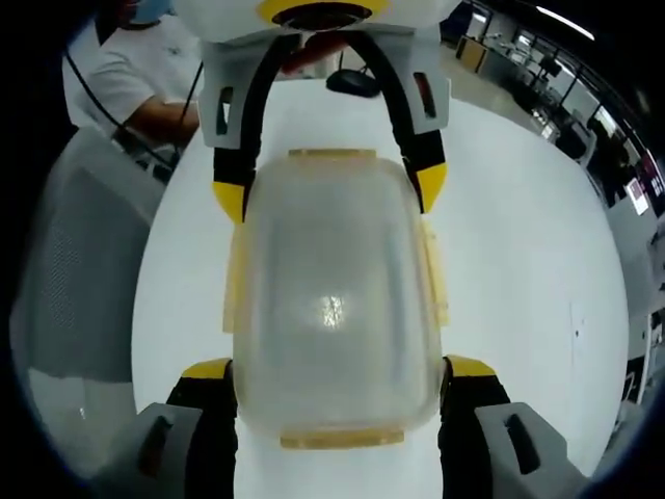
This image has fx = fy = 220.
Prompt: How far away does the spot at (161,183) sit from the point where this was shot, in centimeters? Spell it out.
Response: twenty-two centimetres

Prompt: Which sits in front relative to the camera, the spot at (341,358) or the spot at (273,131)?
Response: the spot at (341,358)

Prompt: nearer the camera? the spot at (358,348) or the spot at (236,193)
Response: the spot at (358,348)

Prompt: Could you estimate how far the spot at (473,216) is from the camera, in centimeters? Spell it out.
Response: twenty-two centimetres

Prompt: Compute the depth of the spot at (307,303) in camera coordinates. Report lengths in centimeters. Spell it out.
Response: eleven centimetres

